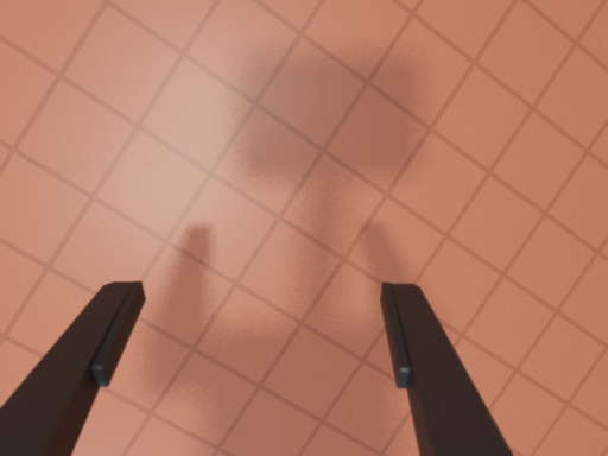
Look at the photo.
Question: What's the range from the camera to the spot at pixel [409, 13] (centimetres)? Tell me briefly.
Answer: In this image, the depth of the spot at pixel [409, 13] is roughly 17.7 centimetres.

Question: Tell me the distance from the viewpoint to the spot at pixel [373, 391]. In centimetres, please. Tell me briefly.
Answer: The depth of the spot at pixel [373, 391] is 19.5 centimetres.

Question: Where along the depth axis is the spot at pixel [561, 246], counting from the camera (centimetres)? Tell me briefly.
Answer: The spot at pixel [561, 246] sits 19.7 centimetres from the camera.

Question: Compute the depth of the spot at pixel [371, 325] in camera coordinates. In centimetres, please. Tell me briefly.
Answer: The spot at pixel [371, 325] has a depth from the camera of 19.1 centimetres.

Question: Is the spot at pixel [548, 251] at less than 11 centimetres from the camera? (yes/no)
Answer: No

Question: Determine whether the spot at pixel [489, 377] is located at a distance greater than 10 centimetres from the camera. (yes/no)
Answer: Yes

